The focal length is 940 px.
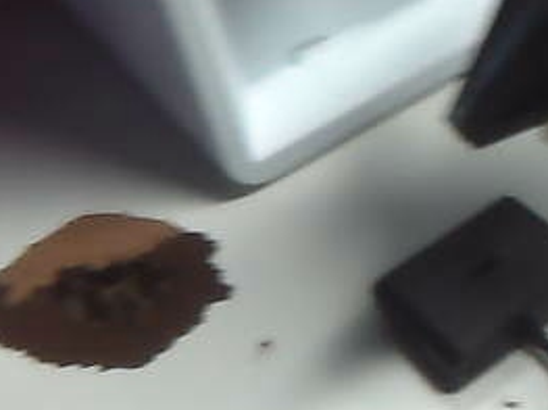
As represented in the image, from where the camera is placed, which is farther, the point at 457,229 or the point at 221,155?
the point at 221,155

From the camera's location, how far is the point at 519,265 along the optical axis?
34.7 cm

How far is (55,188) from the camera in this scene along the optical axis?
0.476 meters

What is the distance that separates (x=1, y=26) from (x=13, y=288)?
20.6 centimetres

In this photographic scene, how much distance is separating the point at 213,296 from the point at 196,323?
0.014m

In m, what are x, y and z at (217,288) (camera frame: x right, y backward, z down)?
(-0.023, -0.405, 0.035)

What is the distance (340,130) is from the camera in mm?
443

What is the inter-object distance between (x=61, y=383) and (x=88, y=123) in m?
0.159

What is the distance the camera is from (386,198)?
41.7cm

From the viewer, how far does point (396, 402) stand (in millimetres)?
343

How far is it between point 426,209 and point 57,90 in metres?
0.224

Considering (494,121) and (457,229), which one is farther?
(457,229)

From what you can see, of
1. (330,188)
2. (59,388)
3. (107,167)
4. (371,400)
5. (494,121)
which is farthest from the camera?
(107,167)

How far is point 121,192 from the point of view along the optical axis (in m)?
0.462

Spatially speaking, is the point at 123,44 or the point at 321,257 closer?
the point at 321,257

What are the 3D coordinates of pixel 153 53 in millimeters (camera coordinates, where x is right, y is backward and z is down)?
(-52, -440, -68)

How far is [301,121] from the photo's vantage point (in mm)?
440

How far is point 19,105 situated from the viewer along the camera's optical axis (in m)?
0.528

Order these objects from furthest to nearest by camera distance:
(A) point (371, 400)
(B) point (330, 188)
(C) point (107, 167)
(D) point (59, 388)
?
(C) point (107, 167) → (B) point (330, 188) → (D) point (59, 388) → (A) point (371, 400)

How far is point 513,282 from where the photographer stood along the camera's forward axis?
0.342m

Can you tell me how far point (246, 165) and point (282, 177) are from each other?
2.1cm

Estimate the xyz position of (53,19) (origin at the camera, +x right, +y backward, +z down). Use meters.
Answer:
(-0.123, -0.576, -0.106)

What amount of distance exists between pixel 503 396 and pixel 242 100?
0.188 metres
